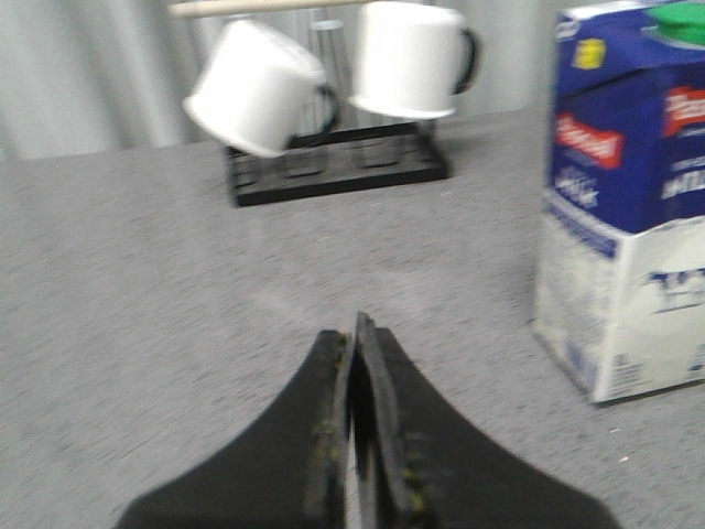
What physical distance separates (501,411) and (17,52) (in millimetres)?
609

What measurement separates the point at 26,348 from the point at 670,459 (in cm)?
40.5

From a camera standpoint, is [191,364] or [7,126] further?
[7,126]

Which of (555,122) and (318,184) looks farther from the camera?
(318,184)

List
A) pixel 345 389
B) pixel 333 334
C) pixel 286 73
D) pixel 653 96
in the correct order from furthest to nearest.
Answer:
pixel 286 73, pixel 653 96, pixel 333 334, pixel 345 389

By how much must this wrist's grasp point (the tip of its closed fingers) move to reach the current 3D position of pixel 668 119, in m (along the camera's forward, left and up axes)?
(0.108, -0.129, 0.083)

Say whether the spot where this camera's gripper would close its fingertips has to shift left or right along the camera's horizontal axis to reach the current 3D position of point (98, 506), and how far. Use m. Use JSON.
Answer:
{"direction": "left", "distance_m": 0.129}

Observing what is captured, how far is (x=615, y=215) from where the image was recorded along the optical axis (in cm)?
25.8

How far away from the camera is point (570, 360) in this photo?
33.0cm

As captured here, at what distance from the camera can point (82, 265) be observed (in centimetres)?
46.6

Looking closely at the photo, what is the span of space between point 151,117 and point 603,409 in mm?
576

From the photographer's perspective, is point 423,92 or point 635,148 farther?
point 423,92

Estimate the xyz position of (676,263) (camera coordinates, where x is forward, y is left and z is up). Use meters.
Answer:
(0.266, -0.157, -0.010)

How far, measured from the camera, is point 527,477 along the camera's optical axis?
60mm

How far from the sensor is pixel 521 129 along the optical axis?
0.669m

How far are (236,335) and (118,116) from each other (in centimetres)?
41.2

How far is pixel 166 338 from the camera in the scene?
0.383m

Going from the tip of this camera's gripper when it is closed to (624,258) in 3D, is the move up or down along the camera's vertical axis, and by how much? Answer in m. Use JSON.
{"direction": "up", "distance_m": 0.025}

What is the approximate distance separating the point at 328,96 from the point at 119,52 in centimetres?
28.1

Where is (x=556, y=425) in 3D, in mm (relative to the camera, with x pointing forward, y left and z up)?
(308, -114, -103)

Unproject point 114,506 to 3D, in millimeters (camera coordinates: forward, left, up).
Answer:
(279, 122, -134)

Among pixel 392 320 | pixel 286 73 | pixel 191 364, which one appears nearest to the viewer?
pixel 191 364

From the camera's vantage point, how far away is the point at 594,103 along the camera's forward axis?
0.829ft

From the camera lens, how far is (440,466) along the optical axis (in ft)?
0.205

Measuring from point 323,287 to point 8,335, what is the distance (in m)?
0.229

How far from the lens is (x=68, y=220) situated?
53.0 cm

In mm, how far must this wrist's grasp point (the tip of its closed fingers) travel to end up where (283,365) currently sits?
248
